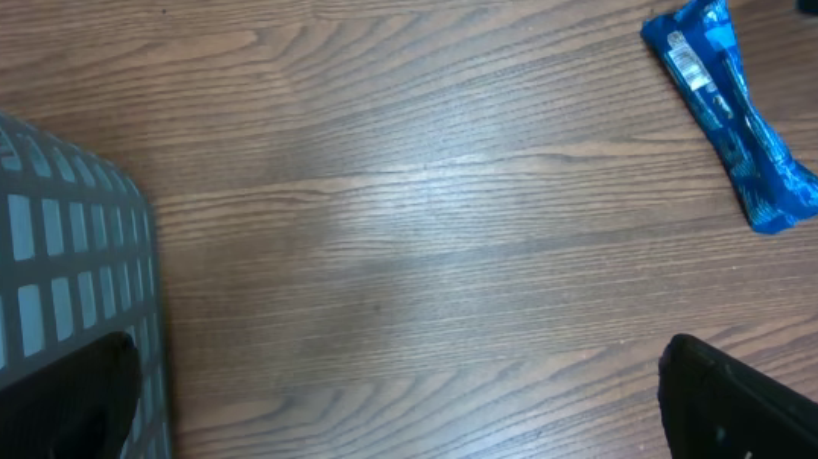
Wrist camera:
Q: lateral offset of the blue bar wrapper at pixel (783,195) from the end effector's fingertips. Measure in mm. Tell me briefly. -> Approximately 299 millimeters to the right.
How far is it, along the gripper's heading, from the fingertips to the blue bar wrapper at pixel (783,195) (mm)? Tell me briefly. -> 264 millimeters ahead.
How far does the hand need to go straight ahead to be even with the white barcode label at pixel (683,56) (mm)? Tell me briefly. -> 324 millimeters more.
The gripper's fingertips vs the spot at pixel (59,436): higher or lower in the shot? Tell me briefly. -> The gripper's fingertips are higher in the shot.
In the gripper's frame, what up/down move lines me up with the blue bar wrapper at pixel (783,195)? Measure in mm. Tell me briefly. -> Move 98 millimeters down.
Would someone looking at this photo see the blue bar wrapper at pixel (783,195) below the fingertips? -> No.
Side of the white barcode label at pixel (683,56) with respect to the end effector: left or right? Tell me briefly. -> My answer: right.
